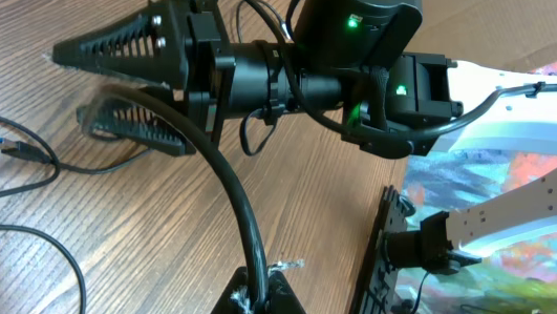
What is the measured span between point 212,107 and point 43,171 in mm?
186

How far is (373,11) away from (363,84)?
0.062 meters

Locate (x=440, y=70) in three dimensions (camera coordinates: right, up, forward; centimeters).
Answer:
(12.8, 6.8, 27.6)

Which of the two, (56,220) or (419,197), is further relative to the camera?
(419,197)

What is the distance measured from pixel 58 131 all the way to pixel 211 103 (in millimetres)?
188

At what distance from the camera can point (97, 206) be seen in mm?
321

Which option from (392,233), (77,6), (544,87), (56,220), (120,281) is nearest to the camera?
(544,87)

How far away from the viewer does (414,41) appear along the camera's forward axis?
917mm

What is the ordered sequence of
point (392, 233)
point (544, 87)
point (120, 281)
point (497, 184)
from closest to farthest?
point (544, 87) → point (120, 281) → point (392, 233) → point (497, 184)

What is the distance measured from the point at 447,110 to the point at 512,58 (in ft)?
2.599

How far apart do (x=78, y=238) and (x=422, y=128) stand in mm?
310

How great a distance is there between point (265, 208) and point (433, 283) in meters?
1.494

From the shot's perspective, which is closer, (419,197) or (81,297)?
(81,297)

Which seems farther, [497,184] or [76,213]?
[497,184]

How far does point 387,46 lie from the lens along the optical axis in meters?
0.228

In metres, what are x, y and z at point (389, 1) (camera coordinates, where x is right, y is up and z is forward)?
(0.064, 0.089, 0.199)

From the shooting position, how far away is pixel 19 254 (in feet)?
0.880

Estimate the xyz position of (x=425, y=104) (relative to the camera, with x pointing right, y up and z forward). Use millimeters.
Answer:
(108, 39, 256)

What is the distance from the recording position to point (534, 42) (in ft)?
2.733

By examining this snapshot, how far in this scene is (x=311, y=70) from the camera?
253 mm

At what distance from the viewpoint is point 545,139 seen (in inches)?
10.80

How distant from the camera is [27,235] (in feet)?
0.904

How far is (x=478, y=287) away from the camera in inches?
61.17
